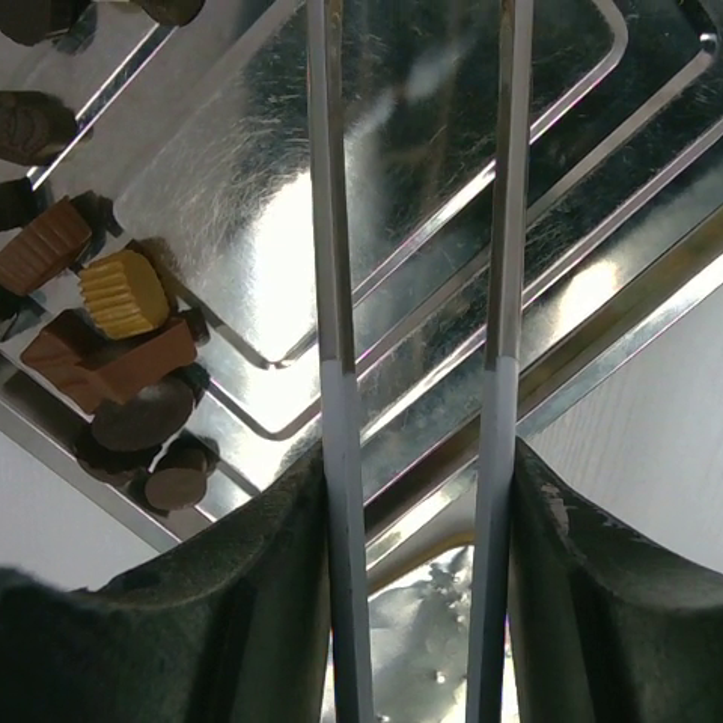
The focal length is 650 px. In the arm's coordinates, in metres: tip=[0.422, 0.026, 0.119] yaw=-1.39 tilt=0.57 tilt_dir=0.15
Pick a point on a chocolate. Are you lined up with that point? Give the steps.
Chocolate: pixel (26, 124)
Where the gripper would land: (417, 328)
Gap right in the image ~ -0.123 m
Gap up in the image ~ 0.073 m
Image right, in the arm's axes = (cos(yaw), sin(yaw)) = (cos(-1.39), sin(-1.39)) = (0.180, -0.984)
Image up, in the arm's axes = (-sin(yaw), cos(yaw)) = (0.984, 0.180)
Move = gap right * image right + gap up * image up = -0.123 * (0.180, -0.984) + 0.073 * (0.984, 0.180) = (0.050, 0.134) m
New position = tip + move = (0.422, 0.026) + (0.050, 0.134) = (0.472, 0.160) m
Distance to move = sqrt(0.050**2 + 0.134**2) = 0.143 m
Lined up (within 0.02 m)? 0.143 >= 0.02, so no
